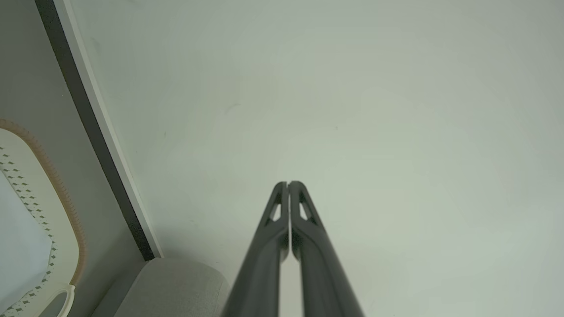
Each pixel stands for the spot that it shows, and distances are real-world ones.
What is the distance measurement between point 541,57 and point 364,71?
37.4 centimetres

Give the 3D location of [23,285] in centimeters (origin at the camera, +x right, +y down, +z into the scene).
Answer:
(-42.1, 20.6, 35.9)

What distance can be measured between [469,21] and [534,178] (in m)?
0.471

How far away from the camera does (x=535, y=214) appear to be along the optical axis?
66.5 cm

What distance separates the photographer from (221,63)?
512 mm

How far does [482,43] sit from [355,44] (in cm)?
25.9

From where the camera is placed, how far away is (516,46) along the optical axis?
1.563 feet

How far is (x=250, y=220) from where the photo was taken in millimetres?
712

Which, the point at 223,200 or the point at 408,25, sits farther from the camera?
the point at 223,200

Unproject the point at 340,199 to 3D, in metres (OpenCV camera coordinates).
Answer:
(0.163, 0.115, 0.667)

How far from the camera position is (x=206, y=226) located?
0.730 meters

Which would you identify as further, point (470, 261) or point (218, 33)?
point (470, 261)

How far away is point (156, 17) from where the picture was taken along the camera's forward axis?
474 mm

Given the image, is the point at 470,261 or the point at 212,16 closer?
the point at 212,16

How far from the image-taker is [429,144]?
58.3 cm

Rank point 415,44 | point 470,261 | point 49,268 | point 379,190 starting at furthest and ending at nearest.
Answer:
point 470,261 → point 379,190 → point 415,44 → point 49,268

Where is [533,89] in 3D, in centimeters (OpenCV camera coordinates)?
(55.8, -15.4, 51.2)

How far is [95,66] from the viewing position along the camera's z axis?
0.519 metres

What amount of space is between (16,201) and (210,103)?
0.375 metres

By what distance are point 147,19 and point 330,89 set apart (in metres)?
0.393

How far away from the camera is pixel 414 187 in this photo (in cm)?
64.2

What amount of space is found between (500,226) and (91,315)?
116.3 centimetres

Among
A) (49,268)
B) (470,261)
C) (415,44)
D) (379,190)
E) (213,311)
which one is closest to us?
(49,268)
